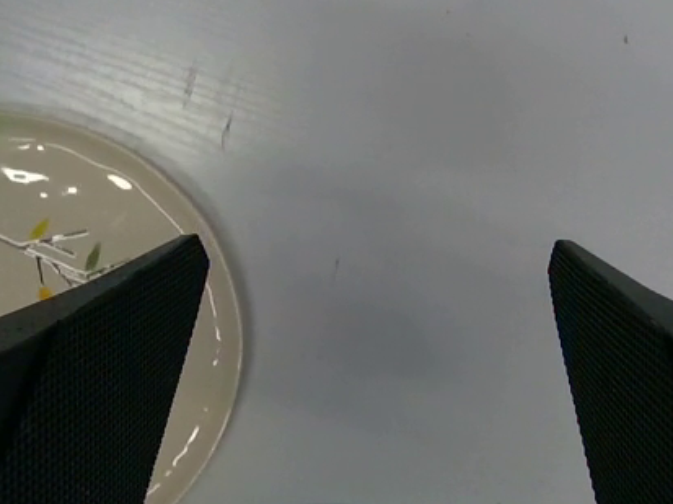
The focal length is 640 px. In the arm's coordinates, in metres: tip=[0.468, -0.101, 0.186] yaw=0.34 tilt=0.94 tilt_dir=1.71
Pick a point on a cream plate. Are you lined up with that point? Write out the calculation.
Cream plate: pixel (7, 209)
Where the gripper would land if it went straight down: (295, 219)
Error right in the image ≈ -0.130 m
Error up in the image ≈ 0.004 m
Image right, in the arm's axes = (cos(yaw), sin(yaw)) = (cos(0.34), sin(0.34)) = (0.943, 0.333)
Image up, in the arm's axes = (-sin(yaw), cos(yaw)) = (-0.333, 0.943)
Move = error right · image right + error up · image up = -0.130 · (0.943, 0.333) + 0.004 · (-0.333, 0.943) = (-0.124, -0.040) m
Target = tip + move = (0.468, -0.101) + (-0.124, -0.040) = (0.344, -0.141) m
Length of the move = √((-0.124)² + (-0.040)²) = 0.130 m
Lined up (within 0.02 m)? 0.130 ≥ 0.02, so no
